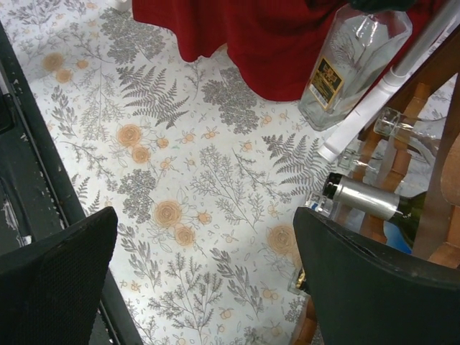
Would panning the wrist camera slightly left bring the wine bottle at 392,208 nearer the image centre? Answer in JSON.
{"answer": "no"}

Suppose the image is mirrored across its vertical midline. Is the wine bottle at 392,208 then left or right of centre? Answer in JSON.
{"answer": "left"}

